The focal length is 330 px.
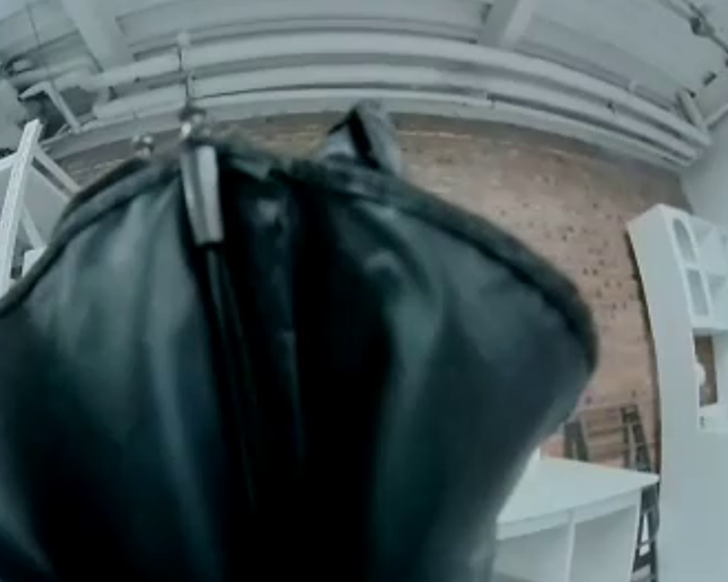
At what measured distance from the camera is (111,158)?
4.816 ft

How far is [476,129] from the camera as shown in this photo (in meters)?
2.003

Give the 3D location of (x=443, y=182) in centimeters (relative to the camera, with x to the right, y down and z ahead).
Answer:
(41.3, -55.2, 178.7)

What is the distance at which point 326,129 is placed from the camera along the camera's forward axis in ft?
5.807

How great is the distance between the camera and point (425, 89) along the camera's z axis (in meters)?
1.791

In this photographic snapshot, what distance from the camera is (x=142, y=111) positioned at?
138.8 cm

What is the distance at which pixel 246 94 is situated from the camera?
153.1cm

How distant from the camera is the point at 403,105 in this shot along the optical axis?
6.257ft

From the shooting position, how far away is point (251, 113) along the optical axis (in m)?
1.725

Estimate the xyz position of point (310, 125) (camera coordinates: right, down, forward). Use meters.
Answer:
(-0.241, -0.888, 1.755)

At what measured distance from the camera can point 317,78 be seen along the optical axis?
5.102 ft
